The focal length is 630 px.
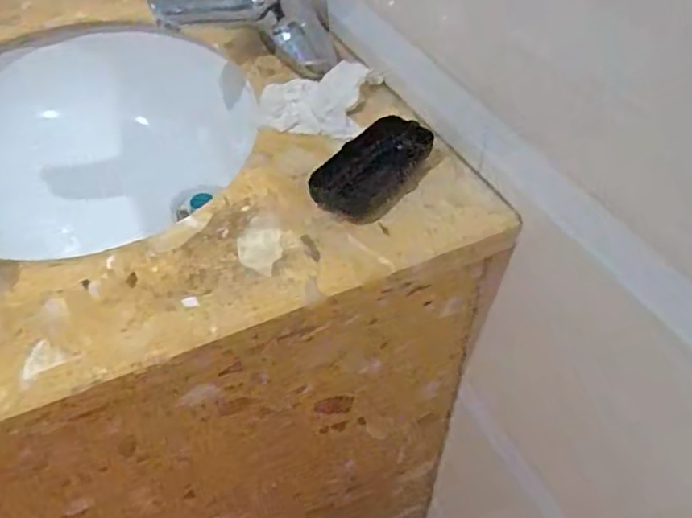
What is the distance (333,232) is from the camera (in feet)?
1.540

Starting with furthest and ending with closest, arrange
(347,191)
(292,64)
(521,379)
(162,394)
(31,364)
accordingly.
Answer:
(521,379), (292,64), (347,191), (162,394), (31,364)

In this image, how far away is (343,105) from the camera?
550mm

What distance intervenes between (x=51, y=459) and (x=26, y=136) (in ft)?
1.441

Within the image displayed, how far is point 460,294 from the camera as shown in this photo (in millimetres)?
552

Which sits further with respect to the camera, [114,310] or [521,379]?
[521,379]

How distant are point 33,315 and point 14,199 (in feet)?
1.206

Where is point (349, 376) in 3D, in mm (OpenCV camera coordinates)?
(3, 105, 567)

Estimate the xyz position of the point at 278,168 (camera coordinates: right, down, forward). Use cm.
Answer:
(-5.5, -7.4, 51.6)

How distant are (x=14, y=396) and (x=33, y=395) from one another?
11 millimetres

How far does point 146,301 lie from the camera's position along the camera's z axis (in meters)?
0.424

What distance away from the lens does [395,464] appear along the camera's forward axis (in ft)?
2.503

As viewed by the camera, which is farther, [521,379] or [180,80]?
[521,379]

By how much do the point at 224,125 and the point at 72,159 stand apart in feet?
0.616

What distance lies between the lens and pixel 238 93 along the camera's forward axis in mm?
741

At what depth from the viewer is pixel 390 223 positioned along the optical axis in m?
0.474

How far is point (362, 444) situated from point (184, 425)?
0.238 metres

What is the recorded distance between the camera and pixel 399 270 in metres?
0.449

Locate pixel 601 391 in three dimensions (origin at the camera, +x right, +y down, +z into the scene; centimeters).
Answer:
(36.0, 18.7, 92.0)

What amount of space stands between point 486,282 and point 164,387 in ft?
0.930

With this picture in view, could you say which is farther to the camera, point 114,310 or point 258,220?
point 258,220

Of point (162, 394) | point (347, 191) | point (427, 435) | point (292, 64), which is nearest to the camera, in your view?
point (162, 394)

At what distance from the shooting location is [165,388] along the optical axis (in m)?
0.438
